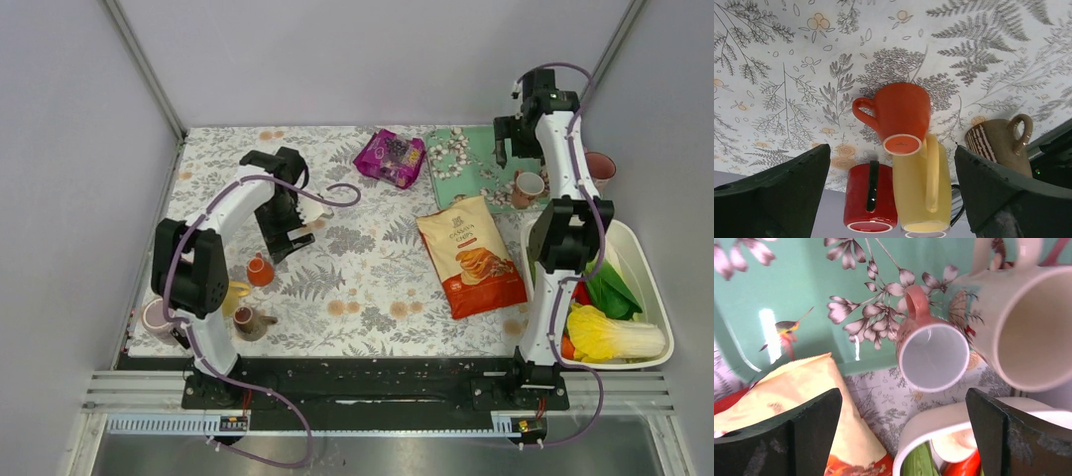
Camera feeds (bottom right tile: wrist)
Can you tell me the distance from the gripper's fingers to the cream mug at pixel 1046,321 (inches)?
5.6
